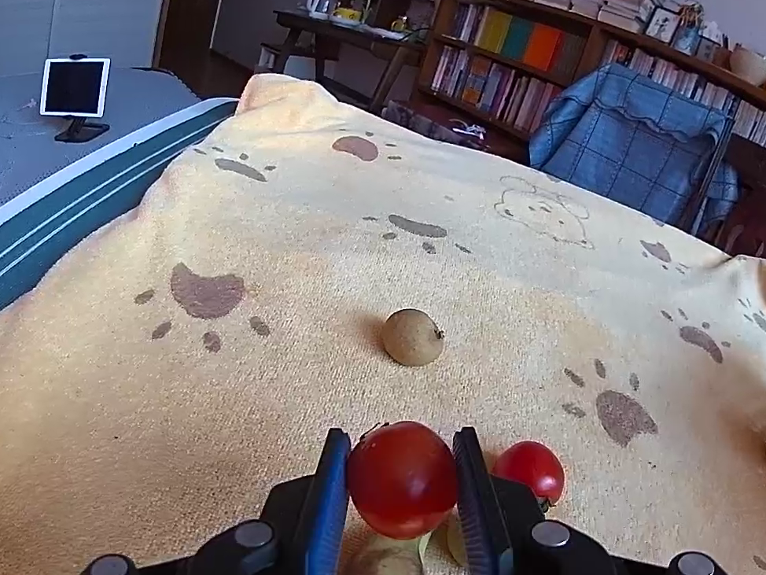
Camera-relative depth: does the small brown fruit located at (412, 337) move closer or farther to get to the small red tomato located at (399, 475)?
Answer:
Closer.
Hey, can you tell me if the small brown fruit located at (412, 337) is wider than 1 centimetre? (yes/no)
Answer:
Yes.
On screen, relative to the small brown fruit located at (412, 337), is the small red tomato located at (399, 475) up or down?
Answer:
Down.
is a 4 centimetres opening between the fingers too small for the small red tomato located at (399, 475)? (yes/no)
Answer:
No.
